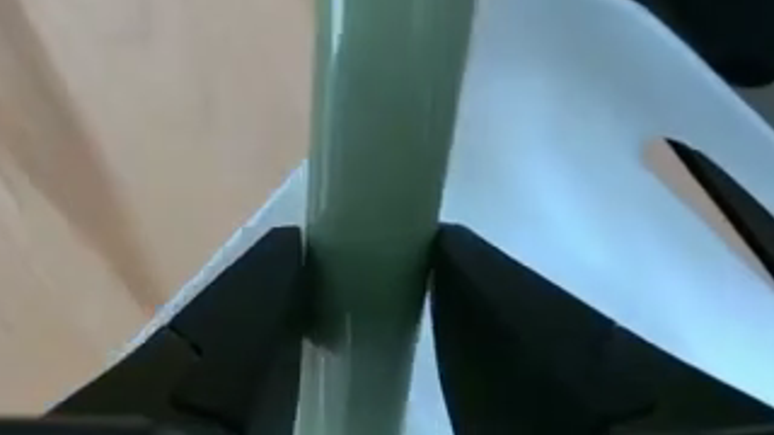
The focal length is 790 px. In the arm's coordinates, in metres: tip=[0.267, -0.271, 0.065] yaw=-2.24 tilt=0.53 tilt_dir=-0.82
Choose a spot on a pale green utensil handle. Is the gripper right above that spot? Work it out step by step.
Pale green utensil handle: at (378, 49)
Where the gripper would land: (377, 264)
Gap right in the picture ≈ -0.005 m
Gap up in the picture ≈ 0.023 m
Picture right, in the arm's axes = (cos(yaw), sin(yaw)) = (cos(-2.24), sin(-2.24)) = (-0.620, -0.784)
Picture up, in the arm's axes = (-sin(yaw), cos(yaw)) = (0.784, -0.620)
Move = gap right × picture right + gap up × picture up = -0.005 × (-0.620, -0.784) + 0.023 × (0.784, -0.620) = (0.021, -0.010) m
Target = tip + move = (0.267, -0.271) + (0.021, -0.010) = (0.288, -0.281) m
Length of the move = √(0.021² + (-0.010)²) = 0.023 m
Lined up (within 0.02 m)? 0.023 ≥ 0.02, so no
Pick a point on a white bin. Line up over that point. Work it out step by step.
White bin: at (617, 170)
Where the gripper would land: (377, 264)
Gap right in the picture ≈ 0.069 m
Gap up in the picture ≈ 0.023 m
Picture right, in the arm's axes = (cos(yaw), sin(yaw)) = (cos(-2.24), sin(-2.24)) = (-0.620, -0.784)
Picture up, in the arm's axes = (-sin(yaw), cos(yaw)) = (0.784, -0.620)
Move = gap right × picture right + gap up × picture up = 0.069 × (-0.620, -0.784) + 0.023 × (0.784, -0.620) = (-0.025, -0.068) m
Target = tip + move = (0.267, -0.271) + (-0.025, -0.068) = (0.242, -0.339) m
Length of the move = √((-0.025)² + (-0.068)²) = 0.072 m
Lined up before the move (within 0.02 m)? 0.072 ≥ 0.02, so no
